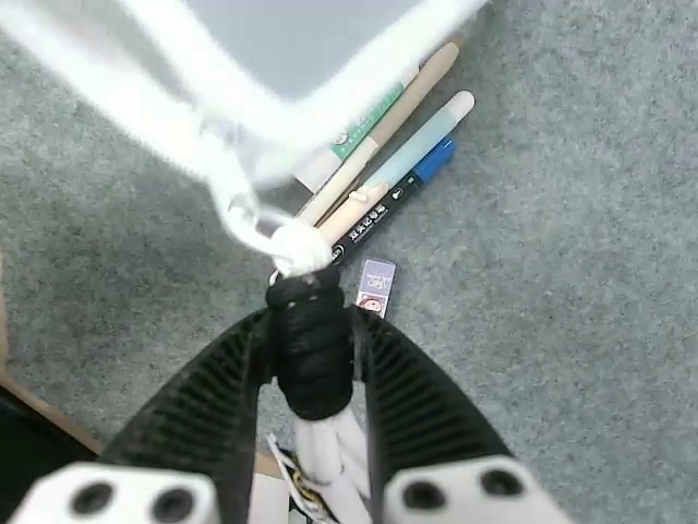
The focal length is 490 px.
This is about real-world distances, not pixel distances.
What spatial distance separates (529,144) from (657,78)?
0.245 ft

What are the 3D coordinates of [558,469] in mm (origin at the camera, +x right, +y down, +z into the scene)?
(125, 123, 288)

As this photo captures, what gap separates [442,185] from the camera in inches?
10.16

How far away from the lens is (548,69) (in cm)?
25.3

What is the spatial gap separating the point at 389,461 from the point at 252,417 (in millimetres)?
32

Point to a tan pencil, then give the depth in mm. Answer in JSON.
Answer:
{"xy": [409, 98], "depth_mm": 247}

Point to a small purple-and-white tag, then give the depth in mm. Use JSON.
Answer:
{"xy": [376, 286], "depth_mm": 261}

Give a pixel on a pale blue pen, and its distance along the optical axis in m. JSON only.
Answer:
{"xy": [420, 142], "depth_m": 0.249}

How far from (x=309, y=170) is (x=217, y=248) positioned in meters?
0.061

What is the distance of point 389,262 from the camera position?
0.262 m

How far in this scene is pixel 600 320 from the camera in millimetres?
275

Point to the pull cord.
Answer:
(311, 366)

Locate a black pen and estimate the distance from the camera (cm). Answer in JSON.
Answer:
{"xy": [376, 218], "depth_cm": 25.4}

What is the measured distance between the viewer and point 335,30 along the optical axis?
0.243 m

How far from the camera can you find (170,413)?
0.093m

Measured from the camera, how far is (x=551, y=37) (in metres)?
0.251

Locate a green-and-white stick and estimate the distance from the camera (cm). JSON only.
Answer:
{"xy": [365, 126], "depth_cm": 24.6}

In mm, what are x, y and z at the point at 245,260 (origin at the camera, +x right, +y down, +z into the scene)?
(-50, 1, 255)

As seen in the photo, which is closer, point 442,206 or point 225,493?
point 225,493

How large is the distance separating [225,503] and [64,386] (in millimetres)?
221

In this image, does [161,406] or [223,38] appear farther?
[223,38]

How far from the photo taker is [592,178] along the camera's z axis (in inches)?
10.32
